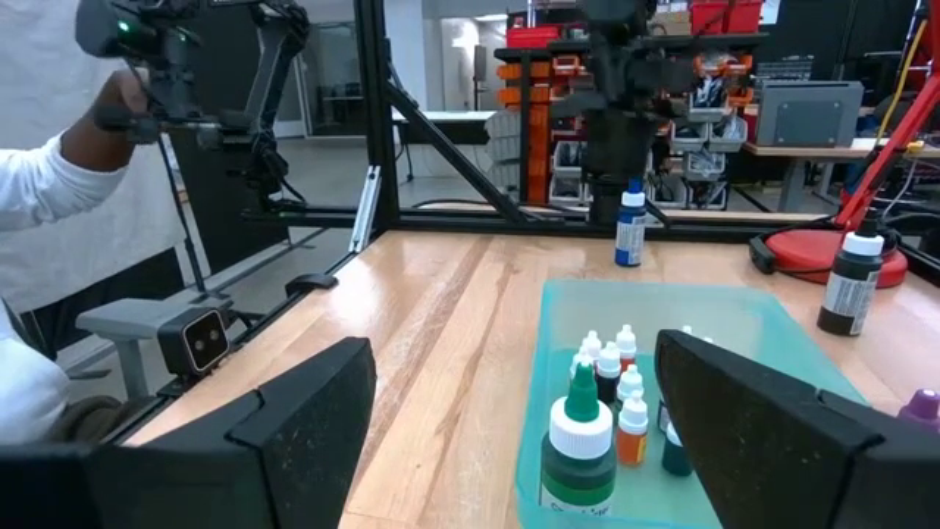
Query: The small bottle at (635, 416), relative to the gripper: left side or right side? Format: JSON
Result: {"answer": "right"}
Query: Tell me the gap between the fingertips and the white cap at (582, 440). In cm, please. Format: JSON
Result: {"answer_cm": 12.0}
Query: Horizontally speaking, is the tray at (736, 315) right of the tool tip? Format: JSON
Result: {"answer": true}
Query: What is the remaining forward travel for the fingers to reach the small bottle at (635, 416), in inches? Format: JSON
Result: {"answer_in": 5.7}
